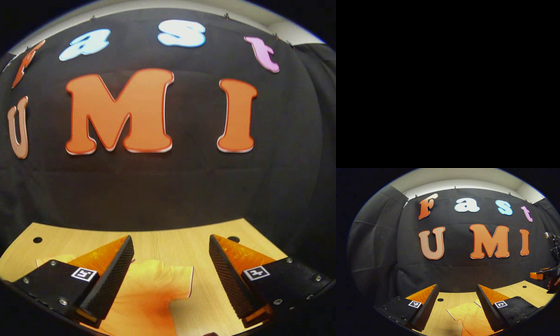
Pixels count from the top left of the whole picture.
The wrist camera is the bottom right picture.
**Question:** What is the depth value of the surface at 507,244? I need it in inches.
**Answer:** 20.6

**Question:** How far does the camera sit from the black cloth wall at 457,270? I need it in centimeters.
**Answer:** 62.4

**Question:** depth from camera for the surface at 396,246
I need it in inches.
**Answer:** 27.0

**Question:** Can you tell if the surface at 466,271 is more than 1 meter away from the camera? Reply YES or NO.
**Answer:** NO.

